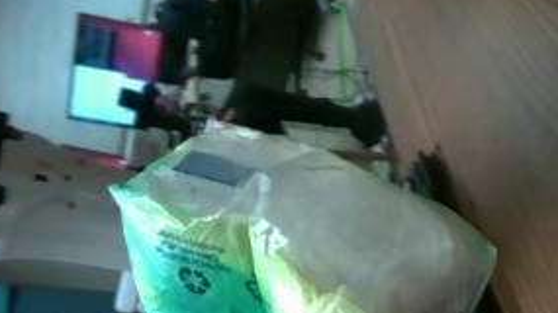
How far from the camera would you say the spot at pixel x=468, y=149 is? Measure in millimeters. 557 millimeters
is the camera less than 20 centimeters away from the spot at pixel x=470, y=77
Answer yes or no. no
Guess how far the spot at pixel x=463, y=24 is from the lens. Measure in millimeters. 615 millimeters
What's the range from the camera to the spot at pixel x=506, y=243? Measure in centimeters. 48 centimeters
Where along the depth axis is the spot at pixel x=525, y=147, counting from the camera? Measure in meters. 0.47 meters
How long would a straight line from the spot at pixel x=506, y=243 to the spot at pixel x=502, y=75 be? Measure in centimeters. 15 centimeters
